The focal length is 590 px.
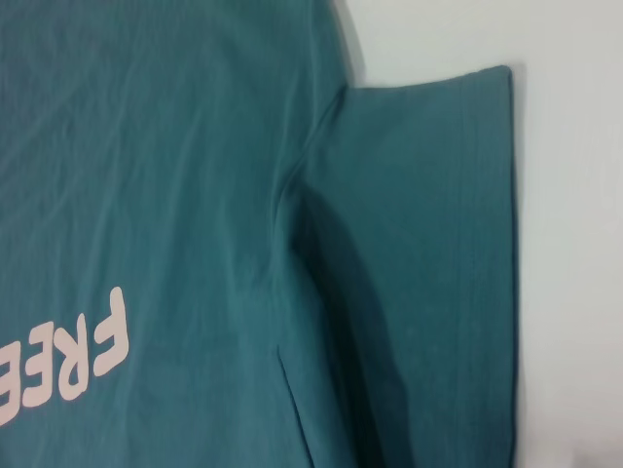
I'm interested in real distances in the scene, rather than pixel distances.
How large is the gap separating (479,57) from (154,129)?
0.706ft

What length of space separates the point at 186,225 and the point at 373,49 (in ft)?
0.459

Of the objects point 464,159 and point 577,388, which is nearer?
point 577,388

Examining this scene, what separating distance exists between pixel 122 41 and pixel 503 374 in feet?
1.177

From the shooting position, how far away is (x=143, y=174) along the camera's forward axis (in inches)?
14.67

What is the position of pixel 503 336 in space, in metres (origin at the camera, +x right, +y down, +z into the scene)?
(0.067, 0.036, 0.212)

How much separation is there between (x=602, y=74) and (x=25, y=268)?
0.392m

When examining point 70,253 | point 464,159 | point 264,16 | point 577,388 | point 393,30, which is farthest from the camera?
point 70,253

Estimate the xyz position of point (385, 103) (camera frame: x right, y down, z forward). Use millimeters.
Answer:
(32, -61, 272)

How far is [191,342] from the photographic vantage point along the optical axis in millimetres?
307

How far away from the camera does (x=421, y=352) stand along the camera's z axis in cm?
22.8

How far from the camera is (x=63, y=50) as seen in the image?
48.8 centimetres

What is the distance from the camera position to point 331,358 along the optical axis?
0.242 metres

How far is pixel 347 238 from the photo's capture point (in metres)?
0.263

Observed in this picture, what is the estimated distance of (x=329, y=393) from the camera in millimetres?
235

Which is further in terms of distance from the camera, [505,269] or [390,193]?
[390,193]

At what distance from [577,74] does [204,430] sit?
22.5 cm

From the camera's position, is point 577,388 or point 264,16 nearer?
point 577,388

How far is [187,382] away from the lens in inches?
11.87

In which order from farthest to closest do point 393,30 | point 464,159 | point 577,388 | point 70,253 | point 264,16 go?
point 70,253
point 264,16
point 393,30
point 464,159
point 577,388

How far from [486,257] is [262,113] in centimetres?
15.3

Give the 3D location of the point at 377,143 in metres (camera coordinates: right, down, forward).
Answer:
(0.027, -0.042, 0.268)

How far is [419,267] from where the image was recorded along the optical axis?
0.239m
